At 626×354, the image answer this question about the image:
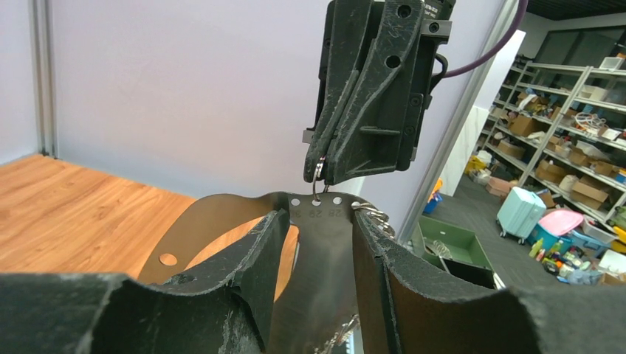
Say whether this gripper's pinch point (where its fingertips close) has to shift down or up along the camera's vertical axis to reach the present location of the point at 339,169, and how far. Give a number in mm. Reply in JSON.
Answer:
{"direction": "up", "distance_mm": 22}

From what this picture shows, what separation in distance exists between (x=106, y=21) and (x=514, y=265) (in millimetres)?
3235

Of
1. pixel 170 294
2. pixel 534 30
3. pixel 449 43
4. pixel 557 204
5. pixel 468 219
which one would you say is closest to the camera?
pixel 170 294

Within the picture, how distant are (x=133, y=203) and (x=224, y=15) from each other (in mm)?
487

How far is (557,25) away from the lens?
5458 millimetres

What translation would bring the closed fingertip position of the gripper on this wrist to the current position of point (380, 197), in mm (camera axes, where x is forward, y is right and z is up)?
(741, 173, -31)

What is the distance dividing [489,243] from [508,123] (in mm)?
3443

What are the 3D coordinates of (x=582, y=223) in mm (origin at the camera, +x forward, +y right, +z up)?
(3238, 2710, -450)

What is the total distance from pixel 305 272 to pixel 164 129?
82.5 cm

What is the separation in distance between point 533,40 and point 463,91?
643.0 centimetres

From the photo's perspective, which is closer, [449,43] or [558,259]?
[449,43]

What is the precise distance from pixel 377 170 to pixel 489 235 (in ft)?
11.70

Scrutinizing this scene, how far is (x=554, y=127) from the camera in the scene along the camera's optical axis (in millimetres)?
4403

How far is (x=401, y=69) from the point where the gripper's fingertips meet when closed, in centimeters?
10.2

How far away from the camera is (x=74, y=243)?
1.920 ft

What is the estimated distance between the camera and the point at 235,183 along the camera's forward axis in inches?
35.23

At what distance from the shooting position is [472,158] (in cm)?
509.9

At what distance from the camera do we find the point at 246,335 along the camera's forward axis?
0.250ft

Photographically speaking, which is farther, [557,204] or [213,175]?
[557,204]

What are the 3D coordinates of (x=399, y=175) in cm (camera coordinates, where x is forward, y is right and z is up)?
(86.3, 21.9, 1.1)

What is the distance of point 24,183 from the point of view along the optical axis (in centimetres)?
69.8

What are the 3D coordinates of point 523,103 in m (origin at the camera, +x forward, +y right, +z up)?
(5.170, 3.338, 1.251)

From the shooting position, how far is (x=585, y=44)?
4.91 metres

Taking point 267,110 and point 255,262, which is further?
point 267,110

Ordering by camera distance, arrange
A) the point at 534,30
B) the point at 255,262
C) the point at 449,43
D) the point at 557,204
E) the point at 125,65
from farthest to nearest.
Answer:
the point at 534,30
the point at 557,204
the point at 125,65
the point at 449,43
the point at 255,262

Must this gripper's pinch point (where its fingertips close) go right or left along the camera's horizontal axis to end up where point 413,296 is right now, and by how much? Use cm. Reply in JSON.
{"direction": "right", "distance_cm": 1.9}

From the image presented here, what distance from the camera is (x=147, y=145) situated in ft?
2.83
